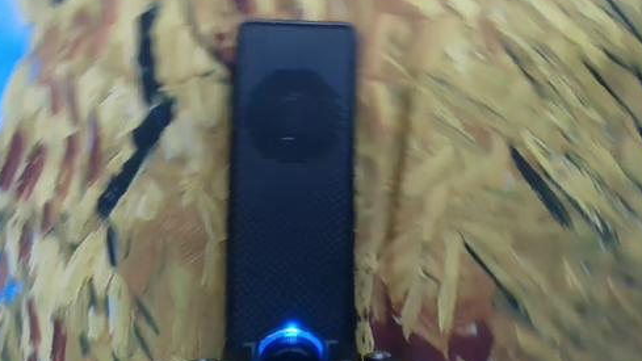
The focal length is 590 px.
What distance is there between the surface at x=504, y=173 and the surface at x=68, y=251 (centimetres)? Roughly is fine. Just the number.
24
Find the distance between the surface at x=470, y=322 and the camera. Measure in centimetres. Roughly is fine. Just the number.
34
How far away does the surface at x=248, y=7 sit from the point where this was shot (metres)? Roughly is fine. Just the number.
0.32
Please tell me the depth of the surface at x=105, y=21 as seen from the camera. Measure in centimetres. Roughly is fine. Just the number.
31
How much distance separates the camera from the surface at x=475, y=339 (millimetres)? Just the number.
335
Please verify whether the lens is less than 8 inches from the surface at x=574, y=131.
nope
